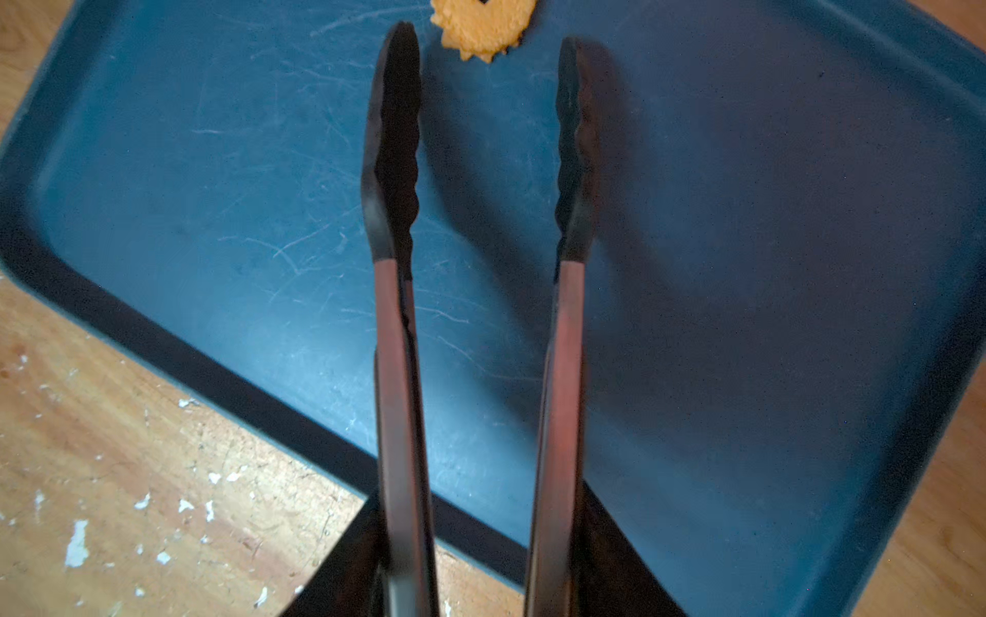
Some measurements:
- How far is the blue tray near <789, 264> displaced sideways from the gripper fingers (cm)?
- Right by 13.3 centimeters.
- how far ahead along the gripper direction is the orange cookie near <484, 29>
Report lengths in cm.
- About 11.2 centimeters.
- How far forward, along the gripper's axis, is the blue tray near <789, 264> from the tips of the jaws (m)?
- About 0.080 meters.
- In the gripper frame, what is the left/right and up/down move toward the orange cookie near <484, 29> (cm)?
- Left by 0.1 centimeters / up by 11.8 centimeters.
